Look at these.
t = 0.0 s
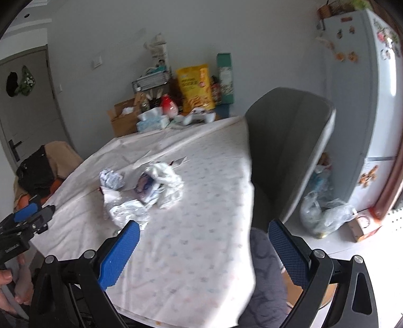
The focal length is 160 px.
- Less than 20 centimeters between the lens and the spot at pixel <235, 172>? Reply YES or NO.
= NO
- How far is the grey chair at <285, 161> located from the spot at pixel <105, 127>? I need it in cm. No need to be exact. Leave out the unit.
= 152
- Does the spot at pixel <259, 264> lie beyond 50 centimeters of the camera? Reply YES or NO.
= NO
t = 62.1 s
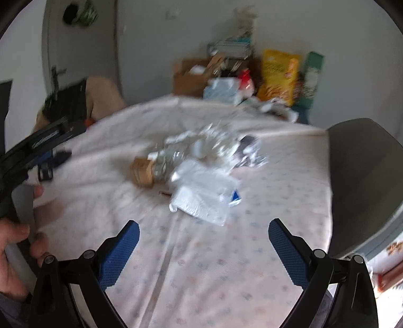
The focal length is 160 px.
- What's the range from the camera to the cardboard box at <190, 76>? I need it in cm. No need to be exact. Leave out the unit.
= 64
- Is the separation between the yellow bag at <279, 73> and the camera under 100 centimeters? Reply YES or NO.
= YES
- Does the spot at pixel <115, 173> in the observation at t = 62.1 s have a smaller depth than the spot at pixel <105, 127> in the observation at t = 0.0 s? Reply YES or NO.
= YES
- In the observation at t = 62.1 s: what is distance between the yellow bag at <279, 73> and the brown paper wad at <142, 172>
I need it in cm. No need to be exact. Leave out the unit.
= 77
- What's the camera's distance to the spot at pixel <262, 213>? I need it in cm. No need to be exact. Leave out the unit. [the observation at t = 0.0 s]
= 59
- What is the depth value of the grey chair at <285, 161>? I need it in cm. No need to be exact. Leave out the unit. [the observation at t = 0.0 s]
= 54
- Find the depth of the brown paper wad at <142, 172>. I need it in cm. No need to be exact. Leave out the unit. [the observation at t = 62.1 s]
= 24
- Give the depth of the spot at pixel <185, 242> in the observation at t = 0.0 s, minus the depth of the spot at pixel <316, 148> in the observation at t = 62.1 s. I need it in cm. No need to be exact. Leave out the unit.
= -14
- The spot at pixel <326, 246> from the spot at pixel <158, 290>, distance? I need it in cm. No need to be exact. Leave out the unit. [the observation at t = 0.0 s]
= 111
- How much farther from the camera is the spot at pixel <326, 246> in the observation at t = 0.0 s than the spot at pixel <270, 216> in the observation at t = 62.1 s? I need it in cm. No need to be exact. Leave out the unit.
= 51
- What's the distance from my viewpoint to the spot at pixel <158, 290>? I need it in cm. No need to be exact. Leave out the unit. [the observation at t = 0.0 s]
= 18
